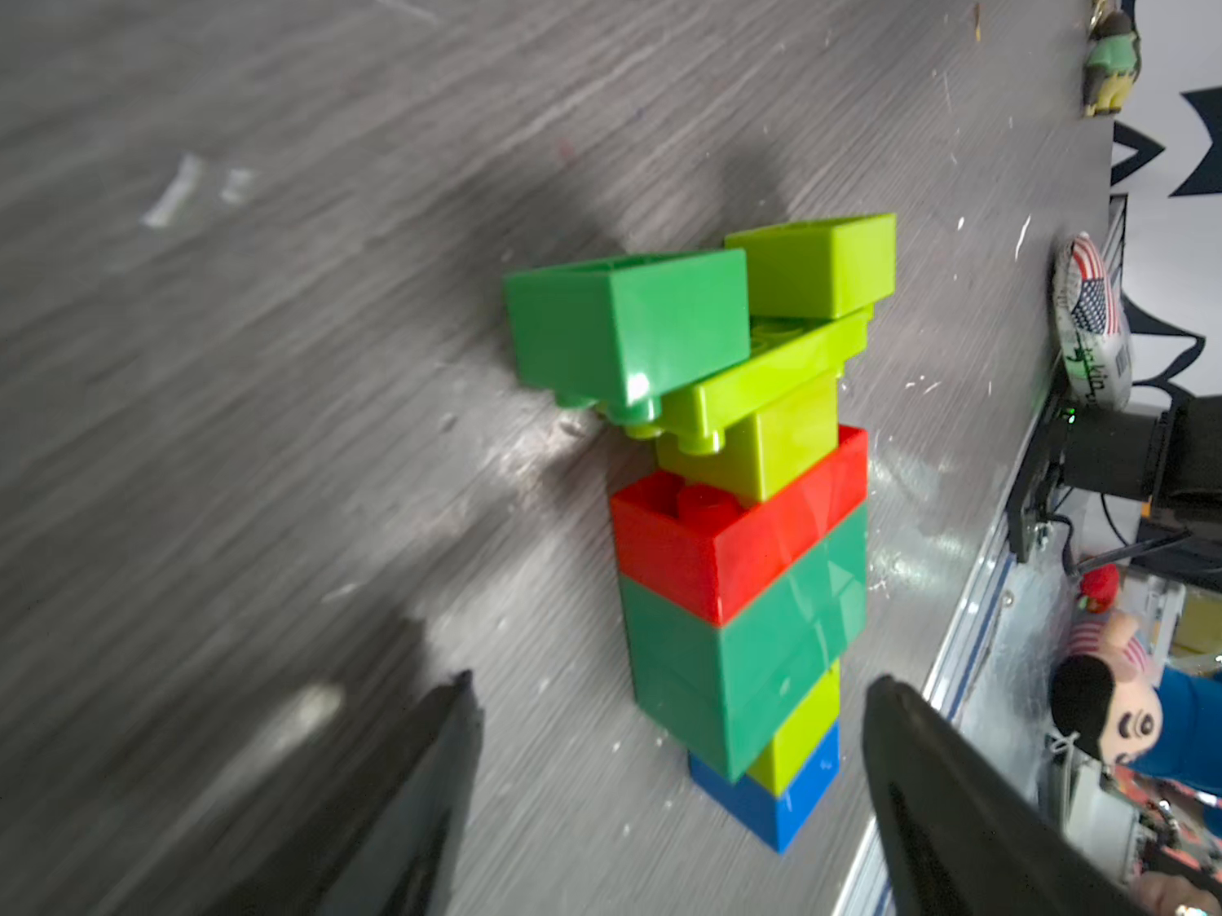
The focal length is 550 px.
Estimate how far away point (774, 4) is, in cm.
13.6
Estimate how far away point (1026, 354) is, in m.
0.377
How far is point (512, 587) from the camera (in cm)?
10.7
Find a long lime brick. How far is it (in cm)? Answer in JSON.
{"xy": [822, 266], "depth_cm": 11.5}
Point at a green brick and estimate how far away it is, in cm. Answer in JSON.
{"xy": [725, 683], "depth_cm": 11.2}
